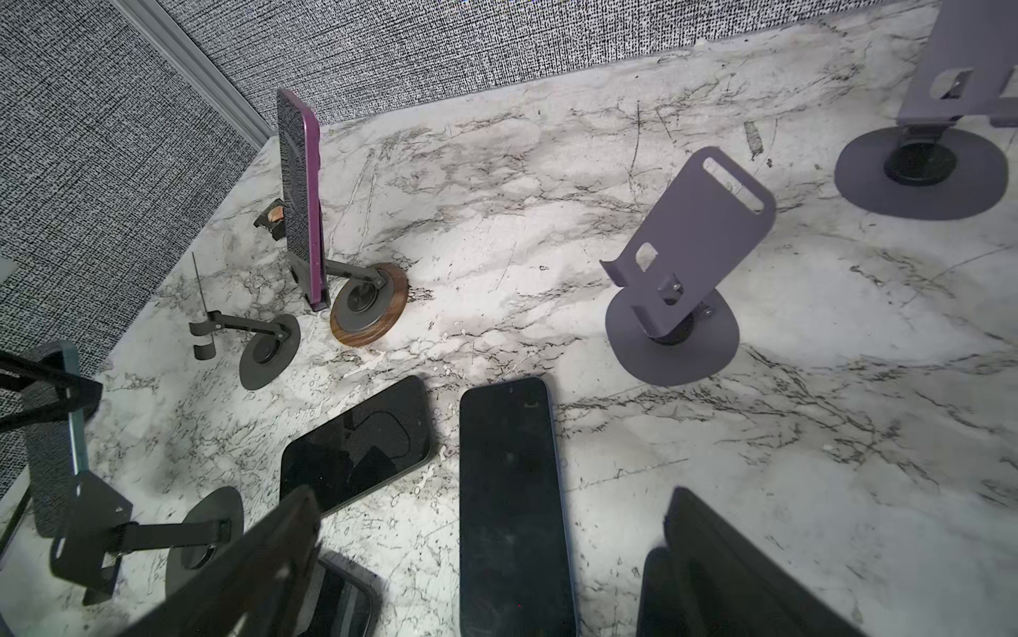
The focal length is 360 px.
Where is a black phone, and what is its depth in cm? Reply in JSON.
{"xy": [514, 542], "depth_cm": 22.3}
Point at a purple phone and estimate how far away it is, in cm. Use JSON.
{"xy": [295, 115], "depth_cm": 25.4}
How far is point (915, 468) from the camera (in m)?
0.18
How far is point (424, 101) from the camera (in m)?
0.58
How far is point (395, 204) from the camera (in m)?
0.48
